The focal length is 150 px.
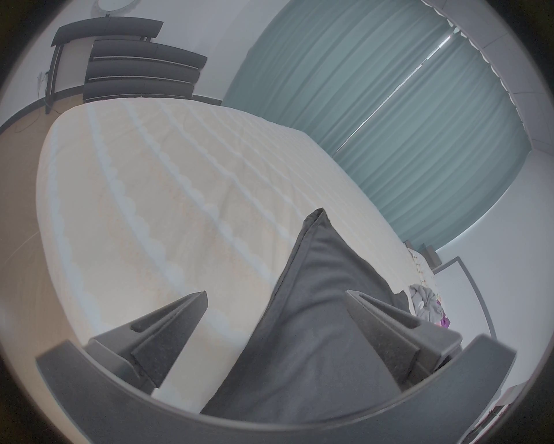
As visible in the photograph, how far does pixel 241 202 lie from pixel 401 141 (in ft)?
5.474

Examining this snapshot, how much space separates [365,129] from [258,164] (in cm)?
143.4

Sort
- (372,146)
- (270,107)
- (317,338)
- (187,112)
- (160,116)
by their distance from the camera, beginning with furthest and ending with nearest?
(270,107) → (372,146) → (187,112) → (160,116) → (317,338)

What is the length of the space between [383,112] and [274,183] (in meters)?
1.544

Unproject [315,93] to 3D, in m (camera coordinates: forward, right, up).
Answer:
(1.201, 0.400, 1.301)

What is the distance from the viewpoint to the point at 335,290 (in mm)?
217

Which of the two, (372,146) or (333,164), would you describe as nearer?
(333,164)

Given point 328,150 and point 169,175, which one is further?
point 328,150

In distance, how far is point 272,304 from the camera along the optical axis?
0.151 metres

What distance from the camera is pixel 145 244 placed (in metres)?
0.109

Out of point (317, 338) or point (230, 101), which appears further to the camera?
point (230, 101)

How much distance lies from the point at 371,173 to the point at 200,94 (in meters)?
2.315

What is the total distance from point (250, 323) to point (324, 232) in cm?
21.9

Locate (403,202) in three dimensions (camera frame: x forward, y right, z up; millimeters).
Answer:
(1284, 1350, 208)

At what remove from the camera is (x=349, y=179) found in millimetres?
1085

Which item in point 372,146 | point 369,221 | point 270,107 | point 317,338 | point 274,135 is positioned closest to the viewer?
point 317,338

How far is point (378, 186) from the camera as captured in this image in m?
1.345

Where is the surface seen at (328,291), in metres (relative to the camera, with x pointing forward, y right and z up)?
(0.208, 0.080, -0.105)

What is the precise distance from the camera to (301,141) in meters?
0.812

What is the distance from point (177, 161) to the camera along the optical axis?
0.184 meters

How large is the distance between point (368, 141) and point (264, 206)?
151.8 centimetres

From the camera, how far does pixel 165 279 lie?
107 millimetres

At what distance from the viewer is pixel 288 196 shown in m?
0.307
